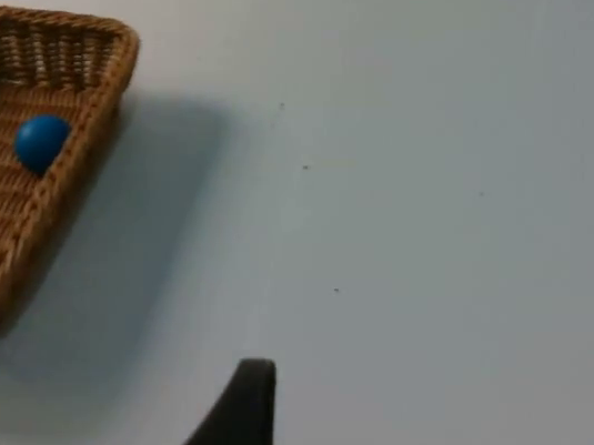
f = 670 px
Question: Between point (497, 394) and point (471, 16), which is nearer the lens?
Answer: point (497, 394)

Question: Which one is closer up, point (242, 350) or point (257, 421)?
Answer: point (257, 421)

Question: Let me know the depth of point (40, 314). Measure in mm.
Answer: 447

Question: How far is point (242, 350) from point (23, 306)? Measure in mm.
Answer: 150

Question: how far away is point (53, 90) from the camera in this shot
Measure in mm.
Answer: 581

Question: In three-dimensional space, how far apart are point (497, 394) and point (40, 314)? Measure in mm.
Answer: 294

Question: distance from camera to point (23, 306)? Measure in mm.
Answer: 451

